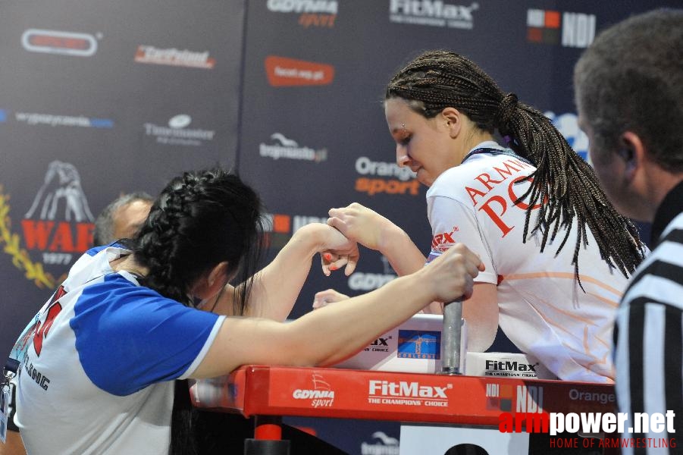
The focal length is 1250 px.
The white jersey with orange trim at (x=529, y=269) to pixel (x=232, y=213), how far (meters)?
0.57 m
Estimate how far from the lens the athlete with braided cornrow hair at (x=505, y=216) is. (in meters)
2.36 m
is pixel (x=662, y=22) more distant from the lens than the white jersey with orange trim at (x=529, y=269)
Write 1 for yes and 0 for no.
0
Report the depth value at pixel (x=232, y=213). (in meters)
2.24 m
How far is the athlete with braided cornrow hair at (x=505, y=216) from pixel (x=599, y=272) (meters)?
0.20 m
Distance between pixel (x=596, y=84) and pixel (x=662, y=22) please
(in meters)
0.12 m
Camera-to-pixel (x=596, y=84) range (meters)?
1.74 m
What's the depth to pixel (x=599, y=272) (meters)?
2.31 m
